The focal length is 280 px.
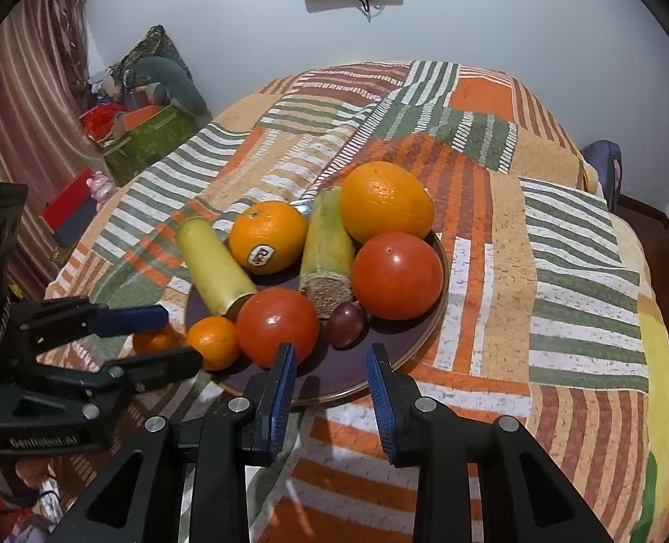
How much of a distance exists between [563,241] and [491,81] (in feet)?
1.45

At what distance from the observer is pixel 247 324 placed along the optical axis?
5.52 inches

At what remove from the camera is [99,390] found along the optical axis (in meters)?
0.07

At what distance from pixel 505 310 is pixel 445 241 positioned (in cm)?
7.0

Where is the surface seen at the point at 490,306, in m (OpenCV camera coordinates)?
(0.103, 0.022, 0.163)

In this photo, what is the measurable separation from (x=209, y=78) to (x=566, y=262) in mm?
1700

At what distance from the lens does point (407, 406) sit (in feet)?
0.26

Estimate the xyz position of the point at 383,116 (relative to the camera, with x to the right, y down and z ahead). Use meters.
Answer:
(0.075, -0.237, 0.374)

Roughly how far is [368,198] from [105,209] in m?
0.41

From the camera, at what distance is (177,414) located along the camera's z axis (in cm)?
14.4

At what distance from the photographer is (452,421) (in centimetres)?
6.8

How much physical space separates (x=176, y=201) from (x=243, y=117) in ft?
0.70

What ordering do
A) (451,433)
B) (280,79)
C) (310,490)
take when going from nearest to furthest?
1. (451,433)
2. (310,490)
3. (280,79)

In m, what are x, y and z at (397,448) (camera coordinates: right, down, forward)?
(0.018, 0.049, 0.065)

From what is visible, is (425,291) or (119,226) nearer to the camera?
(425,291)

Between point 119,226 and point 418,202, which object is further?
point 119,226

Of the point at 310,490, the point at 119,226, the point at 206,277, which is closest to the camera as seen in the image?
the point at 310,490

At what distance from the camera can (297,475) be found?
115mm

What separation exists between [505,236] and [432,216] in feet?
0.25

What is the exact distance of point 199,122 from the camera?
1.36m

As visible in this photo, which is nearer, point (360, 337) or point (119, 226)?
point (360, 337)

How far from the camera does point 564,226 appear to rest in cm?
19.5

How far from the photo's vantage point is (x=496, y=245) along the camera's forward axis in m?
0.19
